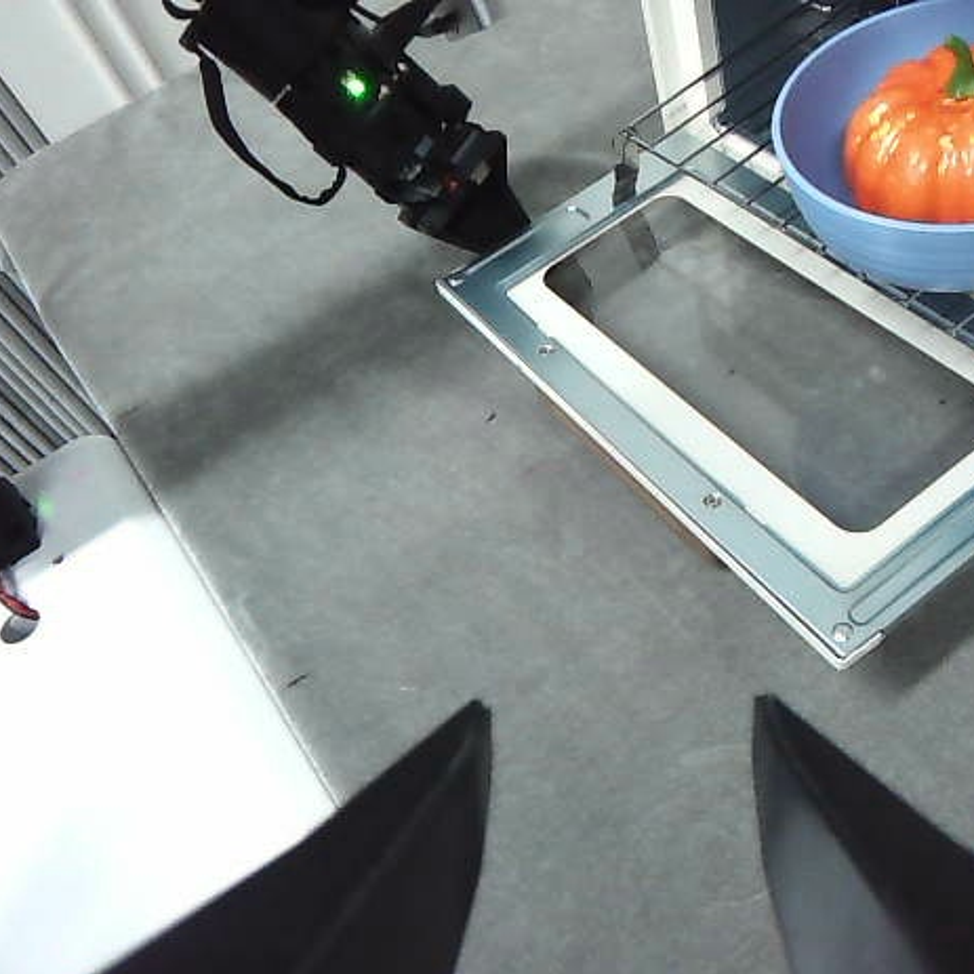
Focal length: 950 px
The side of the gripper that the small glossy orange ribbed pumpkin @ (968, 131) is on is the right.
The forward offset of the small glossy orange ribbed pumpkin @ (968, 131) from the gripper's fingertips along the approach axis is 24.0 centimetres.
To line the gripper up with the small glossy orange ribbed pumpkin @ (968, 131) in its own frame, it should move 11.8 centimetres to the right and 7.2 centimetres up.
